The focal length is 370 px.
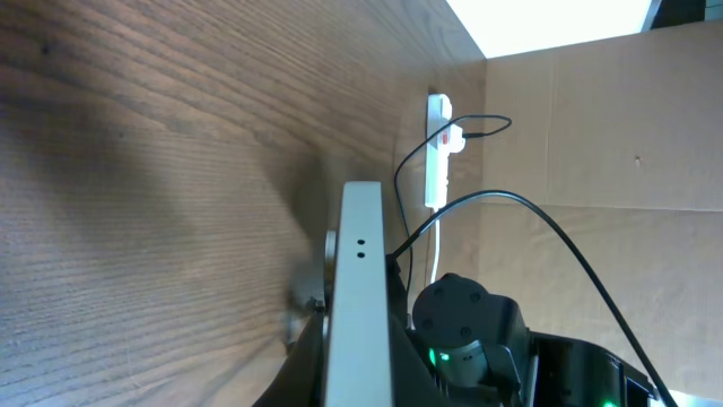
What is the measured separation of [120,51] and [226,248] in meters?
0.159

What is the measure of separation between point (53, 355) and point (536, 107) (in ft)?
3.594

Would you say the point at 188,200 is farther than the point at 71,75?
Yes

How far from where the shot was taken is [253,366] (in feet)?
1.115

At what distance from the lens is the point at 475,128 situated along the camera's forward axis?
996mm

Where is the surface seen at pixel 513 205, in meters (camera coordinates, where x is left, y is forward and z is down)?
(-0.433, 1.063, 0.004)

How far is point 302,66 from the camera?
0.379 m

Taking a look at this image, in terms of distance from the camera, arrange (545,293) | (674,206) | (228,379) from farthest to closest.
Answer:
(545,293) → (674,206) → (228,379)

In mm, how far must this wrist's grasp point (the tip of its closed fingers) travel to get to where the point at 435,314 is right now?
173

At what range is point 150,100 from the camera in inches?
9.72

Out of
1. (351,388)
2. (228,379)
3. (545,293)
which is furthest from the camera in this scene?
(545,293)

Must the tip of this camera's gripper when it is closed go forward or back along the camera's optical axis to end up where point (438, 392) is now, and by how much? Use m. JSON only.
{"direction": "back", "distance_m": 0.035}

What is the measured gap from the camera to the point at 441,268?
80.6 centimetres

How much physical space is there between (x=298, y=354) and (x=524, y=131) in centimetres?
108.6

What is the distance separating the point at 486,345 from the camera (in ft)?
0.745

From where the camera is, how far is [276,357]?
1.197 feet

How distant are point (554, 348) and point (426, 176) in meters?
0.452

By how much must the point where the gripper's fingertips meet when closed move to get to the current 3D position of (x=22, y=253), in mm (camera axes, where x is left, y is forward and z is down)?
(180, 97, -7)

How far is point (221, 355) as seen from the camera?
0.307 meters

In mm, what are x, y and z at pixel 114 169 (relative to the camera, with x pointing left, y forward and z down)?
(157, 229, -22)

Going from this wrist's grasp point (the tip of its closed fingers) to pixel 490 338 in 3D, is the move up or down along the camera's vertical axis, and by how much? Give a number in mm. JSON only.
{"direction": "down", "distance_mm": 50}

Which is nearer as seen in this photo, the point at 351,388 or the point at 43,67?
the point at 351,388

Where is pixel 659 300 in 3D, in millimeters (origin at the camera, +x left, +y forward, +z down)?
(-701, 863, 229)

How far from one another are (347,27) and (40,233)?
1.238 feet

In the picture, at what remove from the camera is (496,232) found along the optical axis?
42.92 inches

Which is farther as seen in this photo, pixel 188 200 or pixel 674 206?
pixel 674 206

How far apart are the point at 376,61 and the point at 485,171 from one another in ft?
2.197
